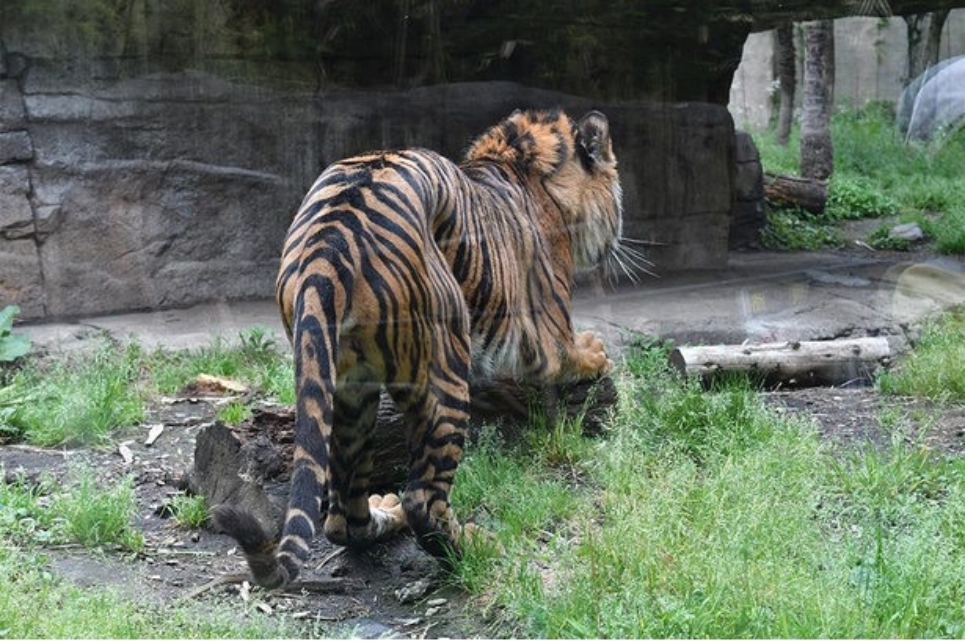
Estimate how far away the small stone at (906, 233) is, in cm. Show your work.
Edges: (888, 236), (922, 230)
Physical span ~ 23.9 cm
Apparent span = sqrt((922 - 888)**2 + (236 - 230)**2) = 35 px
Focal length ~ 2460 px
Distance = focal length * physical span / apparent span = 2460 * 23.9 / 35 = 1679.8 cm
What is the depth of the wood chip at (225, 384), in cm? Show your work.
Edges: (194, 380), (250, 389)
Physical span ~ 31.9 cm
Apparent span = sqrt((250 - 194)**2 + (389 - 380)**2) = 57 px
Distance = focal length * physical span / apparent span = 2460 * 31.9 / 57 = 1376.7 cm
